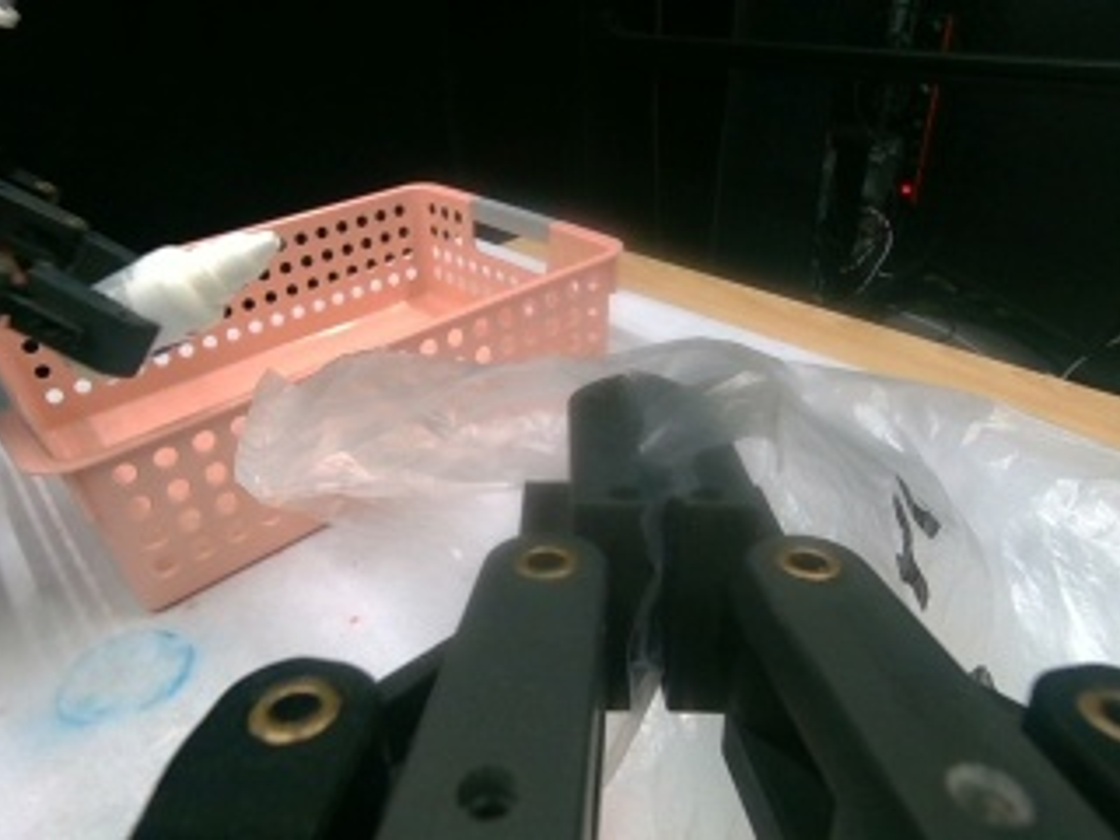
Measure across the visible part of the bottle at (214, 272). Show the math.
Actual size ≈ 5.2 cm
Endpoints: (138, 311), (279, 240)
Apparent size = √((279 − 138)² + (311 − 240)²) = 158 px
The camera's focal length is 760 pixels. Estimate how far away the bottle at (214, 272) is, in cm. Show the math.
Distance = focal length × actual size ÷ apparent size = 760 × 5.2 ÷ 158 = 25.0 cm
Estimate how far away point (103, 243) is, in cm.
27.4
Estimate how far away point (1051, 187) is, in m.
1.590
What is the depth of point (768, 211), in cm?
156.8
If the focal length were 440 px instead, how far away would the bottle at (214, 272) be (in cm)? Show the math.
Distance = focal length × actual size ÷ apparent size = 440 × 5.2 ÷ 158 = 14.5 cm
